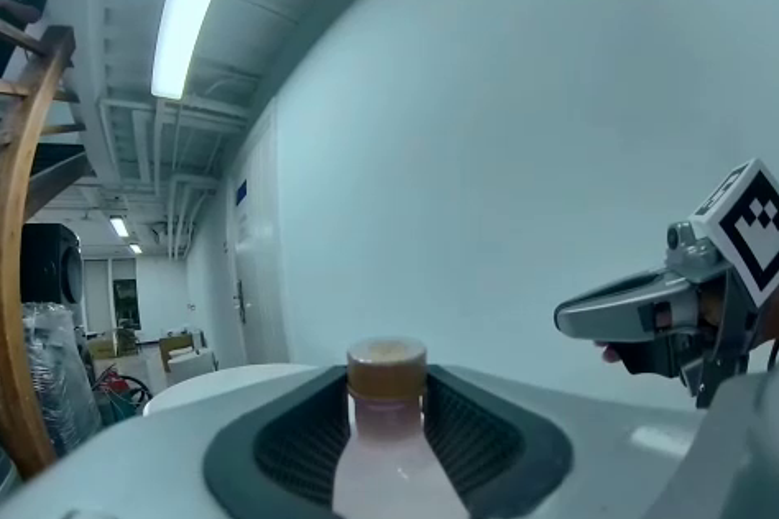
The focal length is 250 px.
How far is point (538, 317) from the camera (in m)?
0.407
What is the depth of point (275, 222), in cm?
115.4
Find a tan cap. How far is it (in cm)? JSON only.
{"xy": [387, 368], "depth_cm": 8.3}
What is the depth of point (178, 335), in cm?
318.2
